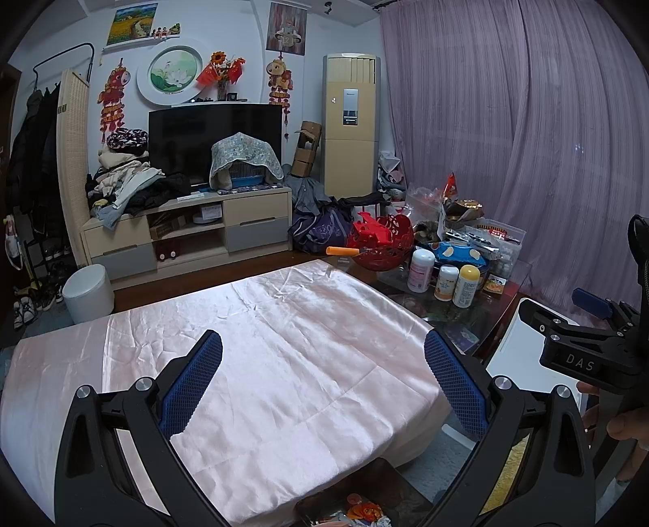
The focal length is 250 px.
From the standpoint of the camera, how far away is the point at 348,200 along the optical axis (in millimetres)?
1909

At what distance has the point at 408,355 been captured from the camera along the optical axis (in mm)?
411

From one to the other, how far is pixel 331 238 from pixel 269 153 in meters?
0.746

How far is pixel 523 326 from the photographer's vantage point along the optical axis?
62.5 centimetres

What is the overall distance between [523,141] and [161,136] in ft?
8.040

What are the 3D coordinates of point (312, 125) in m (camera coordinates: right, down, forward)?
(-0.106, -1.109, 1.843)

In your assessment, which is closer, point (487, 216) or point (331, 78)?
point (487, 216)

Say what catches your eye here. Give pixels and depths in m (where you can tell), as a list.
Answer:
- white cylindrical bin [87,292]
- shiny pink cloth [264,345]: 0.435 m
- TV stand [191,231]: 1.452 m

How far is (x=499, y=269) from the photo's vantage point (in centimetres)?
71.0

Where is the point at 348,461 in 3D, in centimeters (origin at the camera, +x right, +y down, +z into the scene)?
(3.0, 25.2, 23.6)

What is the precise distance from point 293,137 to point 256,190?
836 millimetres

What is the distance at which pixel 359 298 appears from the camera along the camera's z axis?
0.578 metres

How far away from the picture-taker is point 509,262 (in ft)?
2.265

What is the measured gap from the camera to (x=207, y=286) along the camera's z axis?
4.469 feet

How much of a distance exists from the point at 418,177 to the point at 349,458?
83.73 inches

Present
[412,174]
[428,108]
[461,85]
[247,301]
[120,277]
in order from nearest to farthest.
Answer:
[247,301], [120,277], [461,85], [428,108], [412,174]

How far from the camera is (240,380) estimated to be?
352mm

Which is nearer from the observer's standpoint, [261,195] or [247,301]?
[247,301]
